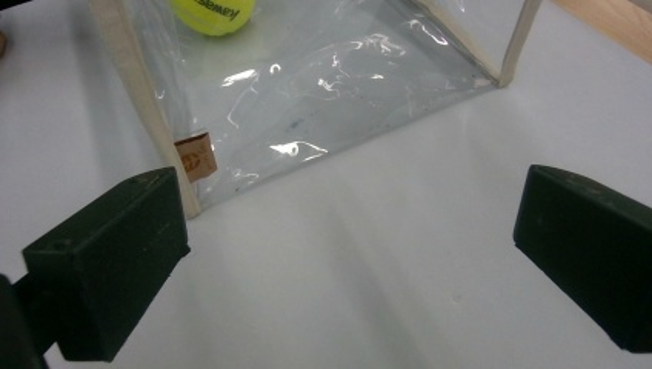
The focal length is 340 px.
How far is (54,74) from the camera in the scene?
269 mm

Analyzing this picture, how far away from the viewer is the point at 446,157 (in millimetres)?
224

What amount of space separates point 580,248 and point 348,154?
16.5cm

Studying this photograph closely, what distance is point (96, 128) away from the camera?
0.24 m

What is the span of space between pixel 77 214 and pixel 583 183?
0.11 metres

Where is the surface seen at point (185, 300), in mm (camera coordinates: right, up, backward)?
(-76, -64, -182)

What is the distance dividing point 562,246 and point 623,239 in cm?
1.4

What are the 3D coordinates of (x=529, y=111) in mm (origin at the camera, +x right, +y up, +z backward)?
(149, 53, -242)

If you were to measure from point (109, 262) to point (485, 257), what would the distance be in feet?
0.61

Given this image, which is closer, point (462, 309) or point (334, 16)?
point (462, 309)

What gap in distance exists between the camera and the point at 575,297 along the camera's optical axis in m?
0.07

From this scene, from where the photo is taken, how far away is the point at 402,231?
0.656ft

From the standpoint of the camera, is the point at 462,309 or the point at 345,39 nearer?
the point at 462,309

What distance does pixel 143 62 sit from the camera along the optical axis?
0.12 m

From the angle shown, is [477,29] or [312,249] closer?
[312,249]

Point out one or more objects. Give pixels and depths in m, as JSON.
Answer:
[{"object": "ball", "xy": [214, 17], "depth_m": 0.250}]

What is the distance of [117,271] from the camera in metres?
0.06

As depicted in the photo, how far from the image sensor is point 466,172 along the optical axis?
0.716 ft
